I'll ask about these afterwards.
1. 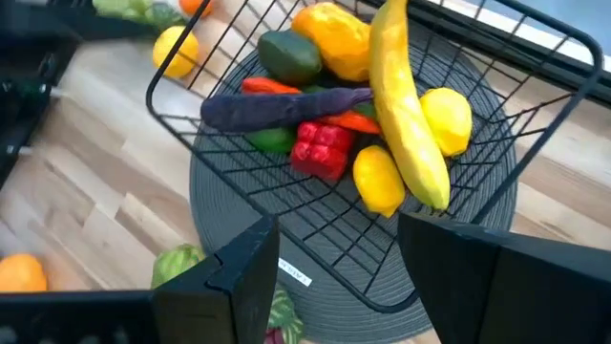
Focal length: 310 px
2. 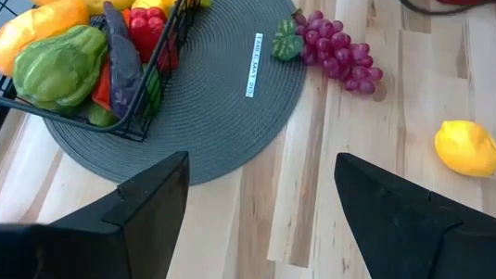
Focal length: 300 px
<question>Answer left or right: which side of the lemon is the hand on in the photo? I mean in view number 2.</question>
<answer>Left.</answer>
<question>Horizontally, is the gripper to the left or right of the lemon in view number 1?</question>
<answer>Left.</answer>
